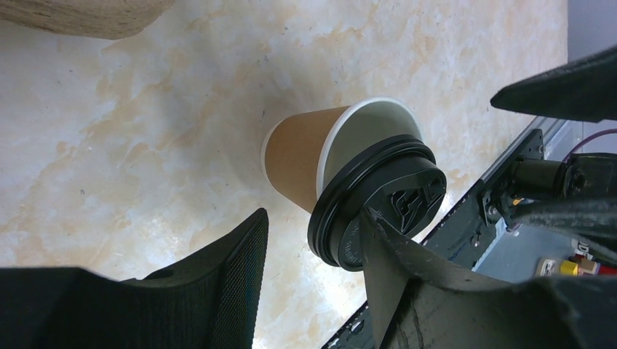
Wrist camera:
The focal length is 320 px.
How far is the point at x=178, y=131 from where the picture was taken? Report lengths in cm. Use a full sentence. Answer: Judging by eye, the point at x=178, y=131 is 20.0 centimetres from the camera.
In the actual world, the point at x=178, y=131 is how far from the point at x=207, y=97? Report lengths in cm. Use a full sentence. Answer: Going straight from the point at x=178, y=131 to the point at x=207, y=97 covers 2.9 centimetres.
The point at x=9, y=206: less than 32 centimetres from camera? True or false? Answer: true
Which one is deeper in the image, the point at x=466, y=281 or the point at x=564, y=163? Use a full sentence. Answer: As for the point at x=564, y=163 and the point at x=466, y=281, the farther away is the point at x=564, y=163.
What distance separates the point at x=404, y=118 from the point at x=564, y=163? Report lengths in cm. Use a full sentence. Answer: Measured point to point, the point at x=404, y=118 and the point at x=564, y=163 are 38.4 centimetres apart.
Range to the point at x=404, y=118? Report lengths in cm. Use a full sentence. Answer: In camera coordinates, the point at x=404, y=118 has a depth of 18.3 centimetres.
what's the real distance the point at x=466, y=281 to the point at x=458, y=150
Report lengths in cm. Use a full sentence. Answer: As the crow flies, the point at x=466, y=281 to the point at x=458, y=150 is 37.3 centimetres.
